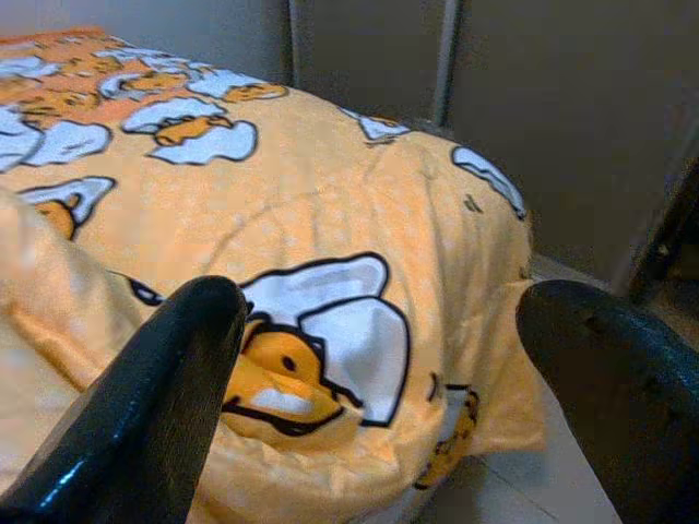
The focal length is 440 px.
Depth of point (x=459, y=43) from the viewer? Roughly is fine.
117 cm.
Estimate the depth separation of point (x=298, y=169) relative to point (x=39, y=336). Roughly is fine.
24 cm.
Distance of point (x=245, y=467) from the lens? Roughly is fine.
24 cm.
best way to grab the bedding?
Gently pinch a loose fold.
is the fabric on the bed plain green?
No, it's yellow-orange with a cartoon egg print.
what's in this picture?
A bed with a cartoon-print cover draped over its edge, seen between two dark gripper fingers, with a tiled floor and brownish-grey panels behind it.
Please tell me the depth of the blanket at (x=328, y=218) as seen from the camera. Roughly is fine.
39 cm.
